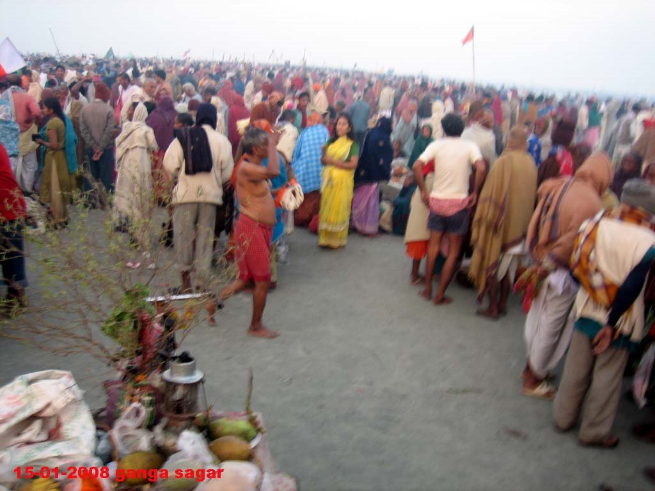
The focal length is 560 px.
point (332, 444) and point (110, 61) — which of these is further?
point (110, 61)

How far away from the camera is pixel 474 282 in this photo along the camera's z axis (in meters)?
5.71

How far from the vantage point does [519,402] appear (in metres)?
4.05

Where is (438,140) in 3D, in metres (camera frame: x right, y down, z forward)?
(1.08, -1.02, 5.42)

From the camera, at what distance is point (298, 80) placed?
56.3ft

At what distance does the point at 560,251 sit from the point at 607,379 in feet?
2.79

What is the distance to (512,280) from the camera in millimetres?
5215

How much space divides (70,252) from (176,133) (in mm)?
2748

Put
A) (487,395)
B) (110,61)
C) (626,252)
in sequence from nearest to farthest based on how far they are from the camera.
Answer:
(626,252), (487,395), (110,61)

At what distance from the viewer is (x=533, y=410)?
3965 millimetres

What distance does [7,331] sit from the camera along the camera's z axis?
14.5 feet

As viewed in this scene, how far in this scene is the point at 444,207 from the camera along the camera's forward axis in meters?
5.29

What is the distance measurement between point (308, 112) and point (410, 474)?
11.6 m

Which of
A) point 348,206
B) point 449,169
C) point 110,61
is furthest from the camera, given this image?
point 110,61

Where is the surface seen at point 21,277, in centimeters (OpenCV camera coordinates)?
(-271, 29, 495)

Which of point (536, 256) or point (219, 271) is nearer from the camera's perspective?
point (536, 256)

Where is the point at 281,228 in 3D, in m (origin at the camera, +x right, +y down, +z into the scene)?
(-0.46, -0.17, 5.60)

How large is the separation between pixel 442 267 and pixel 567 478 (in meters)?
2.98

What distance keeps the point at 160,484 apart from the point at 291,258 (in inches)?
184

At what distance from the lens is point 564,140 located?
513cm

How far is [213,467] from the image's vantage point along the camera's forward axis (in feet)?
7.09

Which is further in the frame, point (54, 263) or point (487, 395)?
point (487, 395)

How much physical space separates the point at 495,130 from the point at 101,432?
25.5ft
